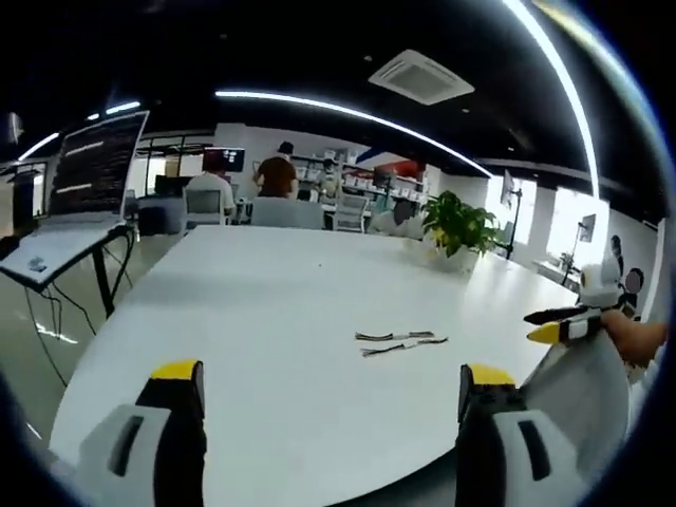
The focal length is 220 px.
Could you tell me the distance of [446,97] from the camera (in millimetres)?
2057

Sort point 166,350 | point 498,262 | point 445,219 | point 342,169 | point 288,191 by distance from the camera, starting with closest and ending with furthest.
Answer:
point 166,350 < point 445,219 < point 498,262 < point 288,191 < point 342,169

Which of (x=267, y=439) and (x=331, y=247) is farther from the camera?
(x=331, y=247)

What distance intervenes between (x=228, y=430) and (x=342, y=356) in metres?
0.196

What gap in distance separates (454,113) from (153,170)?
7.068 m

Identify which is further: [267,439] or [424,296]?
[424,296]

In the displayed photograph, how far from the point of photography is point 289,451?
15.5cm

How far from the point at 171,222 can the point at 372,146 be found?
214.88 inches

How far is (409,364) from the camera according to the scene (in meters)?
0.306

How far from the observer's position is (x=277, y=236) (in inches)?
39.43

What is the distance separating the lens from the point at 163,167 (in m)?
4.118

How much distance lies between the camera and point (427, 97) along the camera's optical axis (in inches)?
87.83

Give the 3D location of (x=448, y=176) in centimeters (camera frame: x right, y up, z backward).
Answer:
(367.4, 281.2, -616.7)

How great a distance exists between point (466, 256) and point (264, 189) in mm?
2305

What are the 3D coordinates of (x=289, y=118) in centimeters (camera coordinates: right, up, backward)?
(-115.7, 370.9, -475.7)

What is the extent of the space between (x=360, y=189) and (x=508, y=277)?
16.212 feet

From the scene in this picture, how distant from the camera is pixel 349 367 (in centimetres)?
29.3

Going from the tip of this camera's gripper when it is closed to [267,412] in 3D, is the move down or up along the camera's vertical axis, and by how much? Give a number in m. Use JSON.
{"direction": "down", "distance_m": 0.113}

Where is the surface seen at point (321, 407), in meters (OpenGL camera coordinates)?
(-0.016, -0.166, -0.219)

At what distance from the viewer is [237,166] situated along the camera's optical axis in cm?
285.7

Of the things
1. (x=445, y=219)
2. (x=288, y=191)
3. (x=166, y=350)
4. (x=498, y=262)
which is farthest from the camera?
(x=288, y=191)

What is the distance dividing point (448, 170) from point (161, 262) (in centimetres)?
764.4

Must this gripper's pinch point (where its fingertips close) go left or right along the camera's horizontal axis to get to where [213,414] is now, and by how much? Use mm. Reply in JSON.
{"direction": "left", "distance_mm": 129}

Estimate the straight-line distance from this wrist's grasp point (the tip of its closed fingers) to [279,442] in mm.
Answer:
143

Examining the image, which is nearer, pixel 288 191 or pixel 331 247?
pixel 331 247

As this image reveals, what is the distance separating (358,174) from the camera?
569.7 cm

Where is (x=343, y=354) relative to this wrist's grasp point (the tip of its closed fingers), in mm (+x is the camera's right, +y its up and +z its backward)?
(16, -87, -194)
